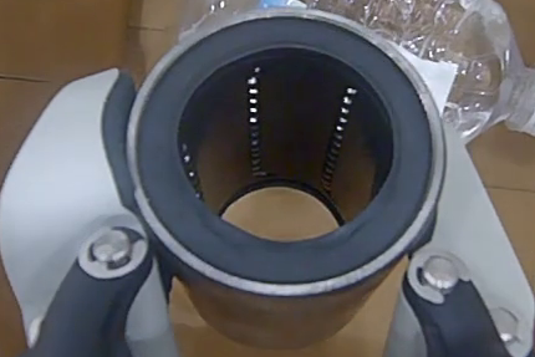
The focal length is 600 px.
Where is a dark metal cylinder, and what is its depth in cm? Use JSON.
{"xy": [275, 98], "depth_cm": 12.2}
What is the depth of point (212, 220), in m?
0.091
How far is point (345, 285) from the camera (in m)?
0.087
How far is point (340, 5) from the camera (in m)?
0.253
